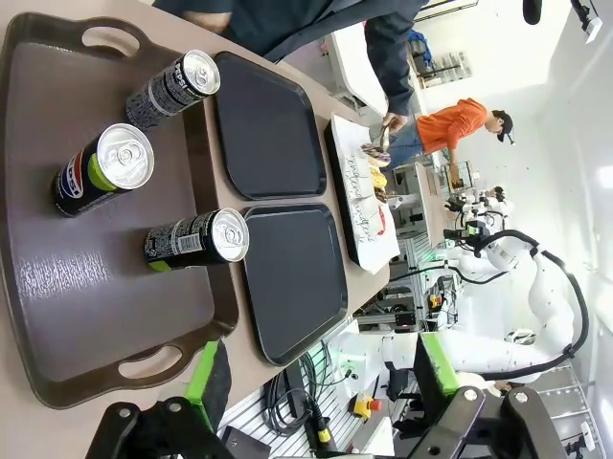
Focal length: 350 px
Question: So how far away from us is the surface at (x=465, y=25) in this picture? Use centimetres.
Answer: 337.3

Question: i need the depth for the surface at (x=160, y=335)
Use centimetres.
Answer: 35.9

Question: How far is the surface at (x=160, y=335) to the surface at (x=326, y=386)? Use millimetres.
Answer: 717

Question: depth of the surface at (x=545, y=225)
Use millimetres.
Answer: 3378

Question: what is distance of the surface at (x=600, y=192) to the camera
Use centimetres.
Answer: 235.4

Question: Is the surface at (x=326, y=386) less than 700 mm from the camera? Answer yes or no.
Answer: No.

